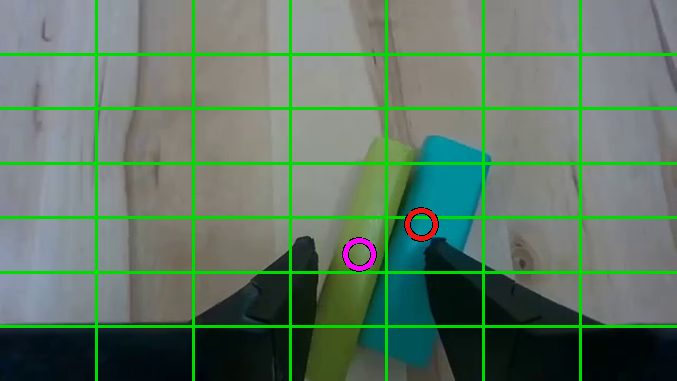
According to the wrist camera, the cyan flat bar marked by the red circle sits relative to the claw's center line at 0.6 cm up.
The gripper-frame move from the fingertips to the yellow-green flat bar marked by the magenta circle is 0.4 cm left, 0.0 cm down and 0.0 cm back.
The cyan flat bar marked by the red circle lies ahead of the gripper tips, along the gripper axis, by 0.8 cm.
